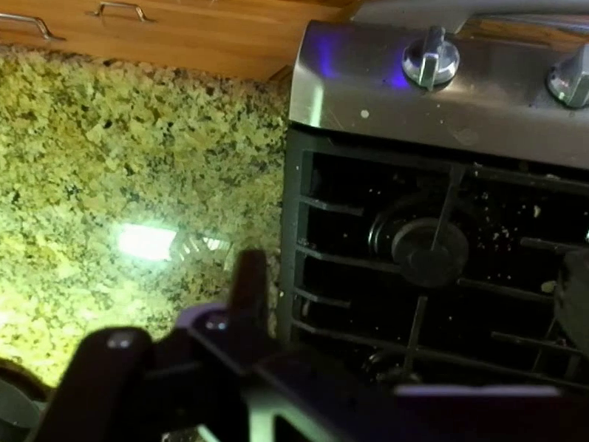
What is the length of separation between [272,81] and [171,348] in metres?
0.47

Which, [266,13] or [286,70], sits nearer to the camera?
[286,70]

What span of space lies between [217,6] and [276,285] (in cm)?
69.7

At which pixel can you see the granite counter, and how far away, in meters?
[59, 166], 0.648 meters

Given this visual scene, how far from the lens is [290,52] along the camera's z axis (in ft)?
2.33

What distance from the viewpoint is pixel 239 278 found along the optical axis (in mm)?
140

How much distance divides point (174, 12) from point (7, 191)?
45.5 cm

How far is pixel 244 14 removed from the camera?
3.365ft

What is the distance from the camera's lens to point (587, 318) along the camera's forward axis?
14.2cm

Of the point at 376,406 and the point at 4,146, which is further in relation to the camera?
the point at 4,146

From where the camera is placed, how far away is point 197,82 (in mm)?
554

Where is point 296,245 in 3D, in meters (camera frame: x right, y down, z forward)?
(0.003, 0.027, 0.585)

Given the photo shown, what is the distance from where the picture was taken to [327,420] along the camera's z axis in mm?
81

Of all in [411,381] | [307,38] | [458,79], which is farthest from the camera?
[411,381]

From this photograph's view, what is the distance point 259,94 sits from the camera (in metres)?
0.54

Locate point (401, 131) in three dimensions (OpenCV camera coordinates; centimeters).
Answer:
(9.9, -8.2, 49.6)

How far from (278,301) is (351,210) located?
15.3cm

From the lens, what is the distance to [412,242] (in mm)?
569
